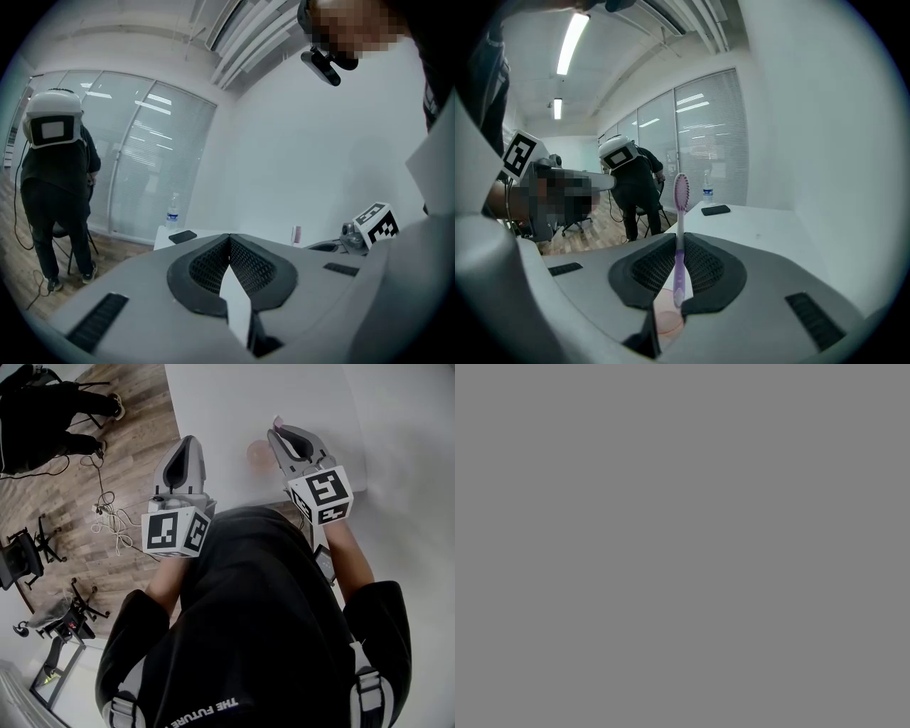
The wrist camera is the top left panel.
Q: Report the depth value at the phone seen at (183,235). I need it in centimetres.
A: ~51.4 centimetres
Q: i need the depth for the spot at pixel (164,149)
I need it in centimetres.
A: ~126.4 centimetres
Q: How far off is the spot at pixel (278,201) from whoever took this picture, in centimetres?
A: ~62.6 centimetres
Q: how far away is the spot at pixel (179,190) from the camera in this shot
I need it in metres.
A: ~1.392 metres
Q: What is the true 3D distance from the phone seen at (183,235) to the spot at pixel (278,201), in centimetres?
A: ~58.8 centimetres
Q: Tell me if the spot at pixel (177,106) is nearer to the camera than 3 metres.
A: Yep
